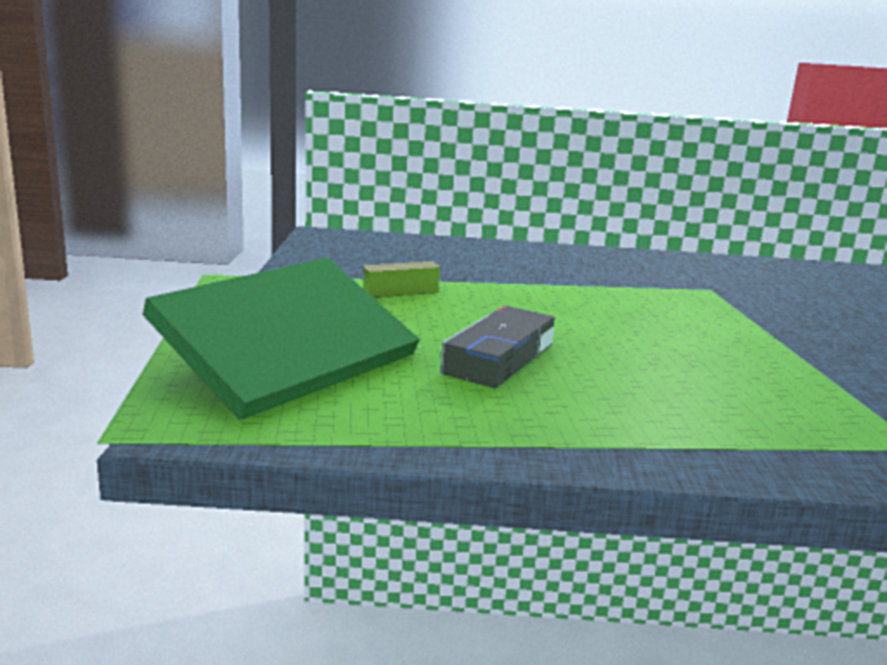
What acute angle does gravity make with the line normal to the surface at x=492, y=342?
0°.
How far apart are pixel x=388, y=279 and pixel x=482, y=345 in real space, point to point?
7.5 in.
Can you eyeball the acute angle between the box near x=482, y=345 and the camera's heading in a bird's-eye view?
27°.
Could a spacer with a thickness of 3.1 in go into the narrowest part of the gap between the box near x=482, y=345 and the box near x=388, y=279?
Yes.
